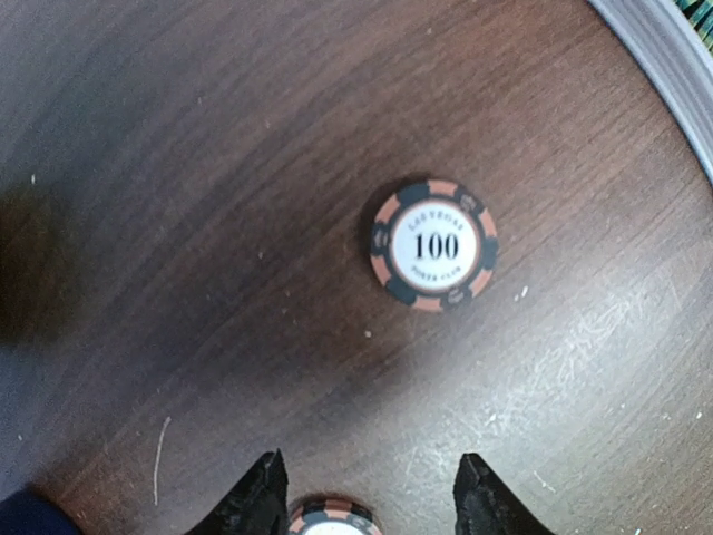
Quick sanity check: the wooden table located at [167, 167] more than 0.06 meters out from the camera? (yes/no) yes
Quick sanity check: the point at [305, 232] more than 0.3 meters out from the camera? (yes/no) no
Quick sanity check: the point at [296, 391] more than 0.31 meters out from the camera? (yes/no) no
Quick sanity check: the point at [601, 411] more than 0.08 meters out from the camera? (yes/no) yes
Quick sanity check: the point at [119, 97] more than 0.06 meters out from the camera? (yes/no) yes
Quick sanity check: the point at [217, 198] more than 0.05 meters out from the camera? (yes/no) yes
Can you tell how far the point at [340, 474] is from the camera? [m] Reply in plain English. Maybe 0.131 meters.
What is the direct line distance between the wooden table located at [167, 167] and the point at [217, 198]? [m] Reply in plain English. About 0.025 meters, straight-line.
